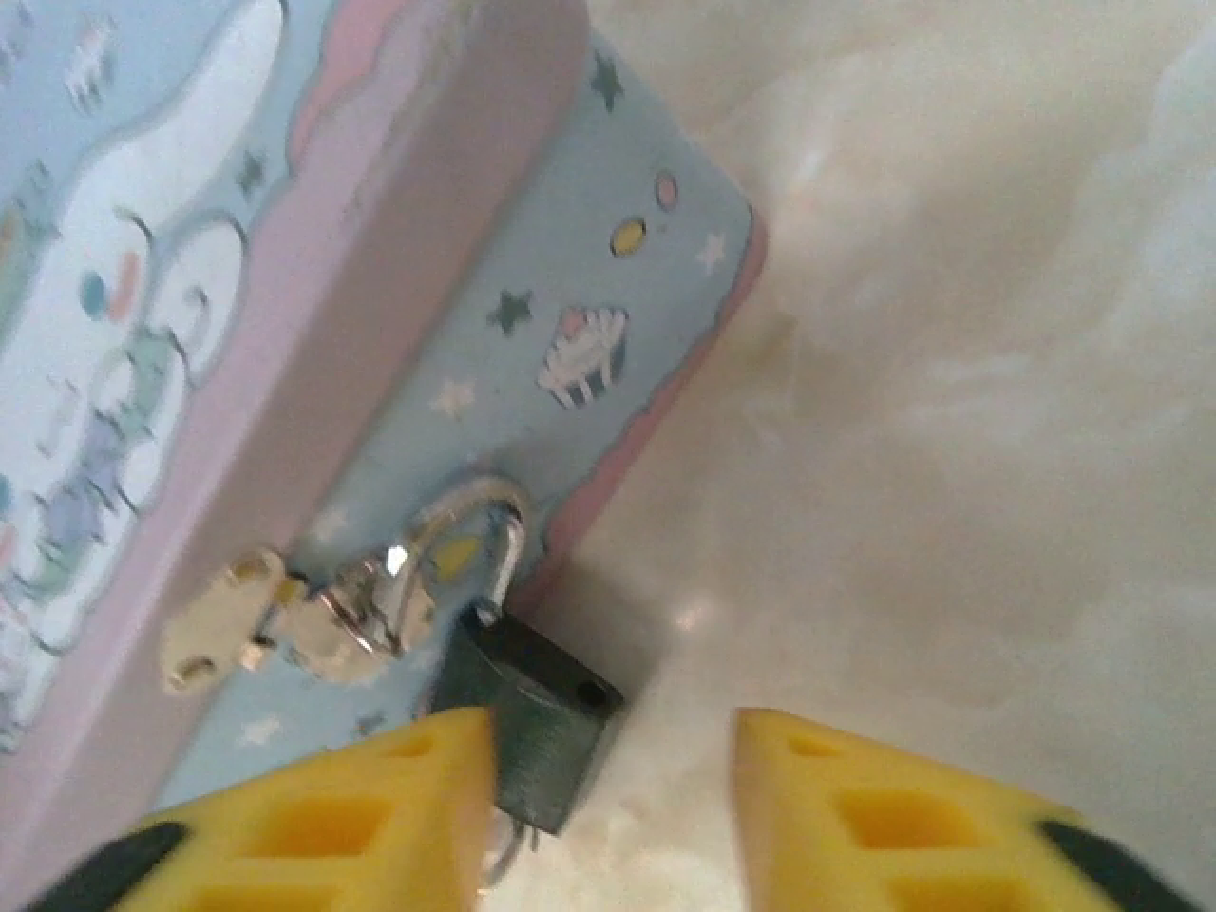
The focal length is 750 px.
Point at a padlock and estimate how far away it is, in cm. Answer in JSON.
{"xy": [527, 715], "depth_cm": 11.9}
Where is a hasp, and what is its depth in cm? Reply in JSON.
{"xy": [285, 618], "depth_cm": 10.0}
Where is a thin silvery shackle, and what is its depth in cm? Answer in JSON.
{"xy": [462, 540], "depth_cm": 11.4}
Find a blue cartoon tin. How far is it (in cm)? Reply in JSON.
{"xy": [542, 361], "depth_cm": 10.4}
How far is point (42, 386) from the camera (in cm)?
10.1
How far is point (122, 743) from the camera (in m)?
0.09
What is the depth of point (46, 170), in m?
0.11
